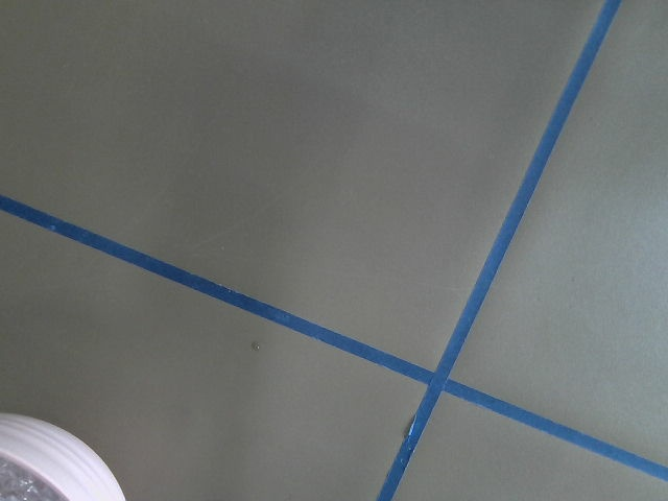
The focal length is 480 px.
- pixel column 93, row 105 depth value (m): 0.32
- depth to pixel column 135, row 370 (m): 0.34
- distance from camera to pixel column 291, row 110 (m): 0.32
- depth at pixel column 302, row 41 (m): 0.32
